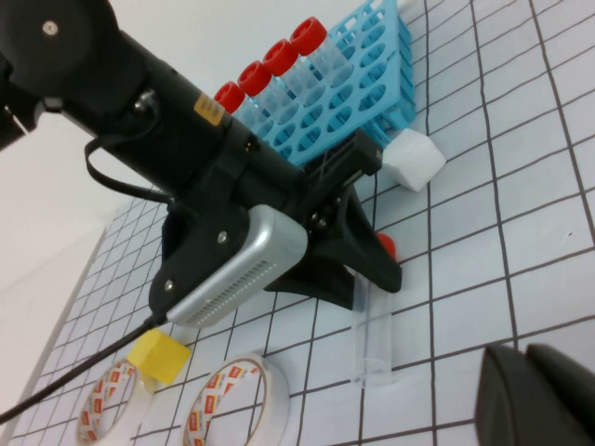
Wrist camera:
depth from camera for the test tube seen at <310, 41>
Use inches. Use a full sentence.

The camera's distance to the test tube seen at <310, 41> comes out to 17.8 in.

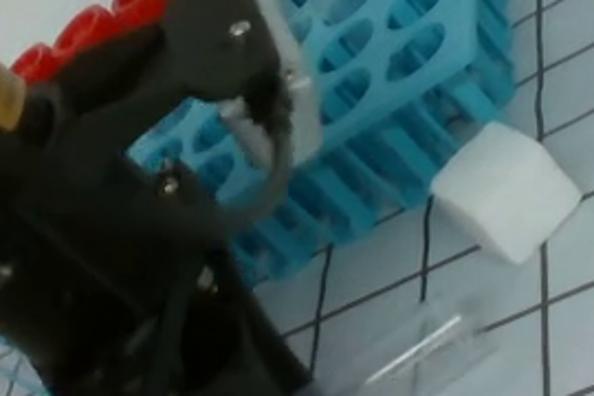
depth from camera for the white block seen at <502, 190>
Use inches. Use a full sentence.

The camera's distance to the white block seen at <502, 190> comes out to 16.0 in.

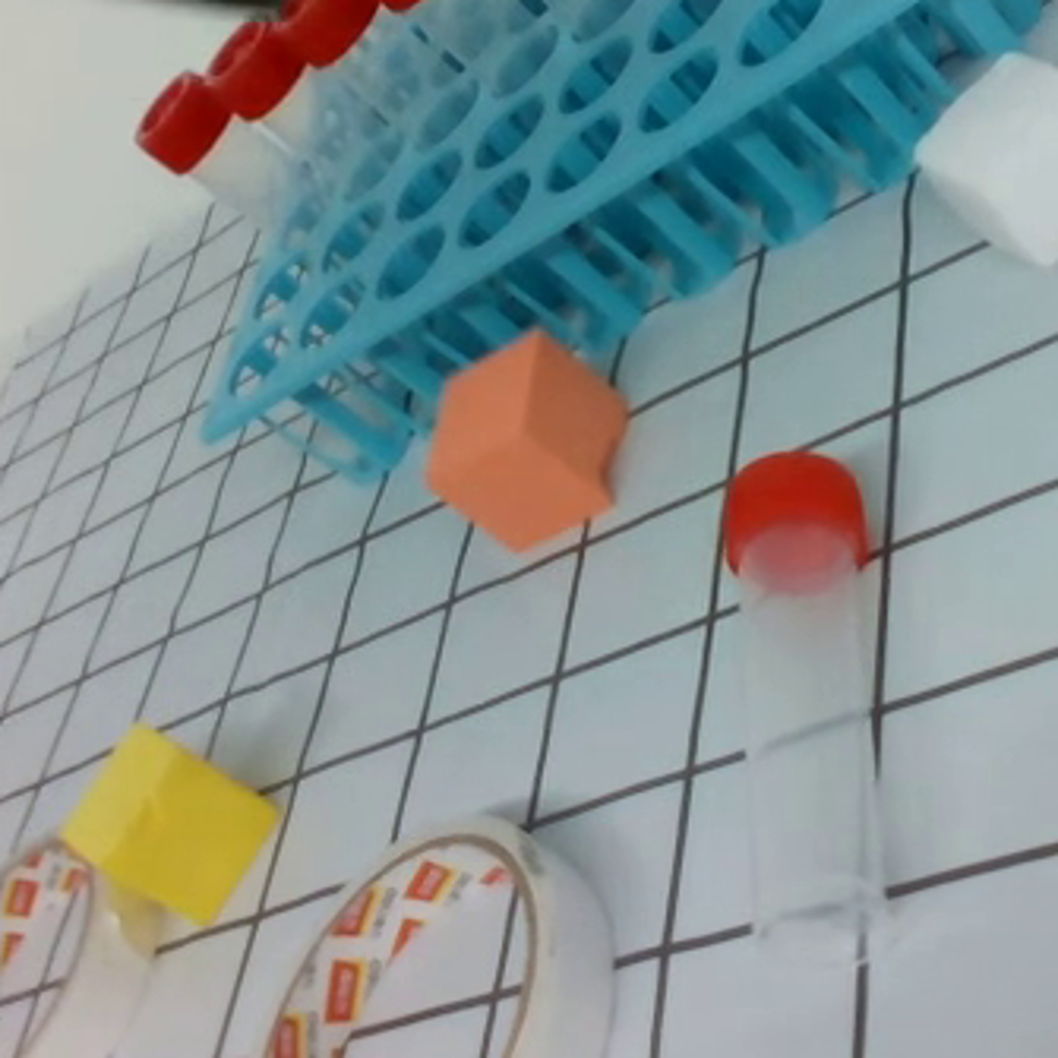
depth from camera for the white block seen at <1031, 162>
Use inches. Use a full sentence.

The camera's distance to the white block seen at <1031, 162> comes out to 15.4 in.

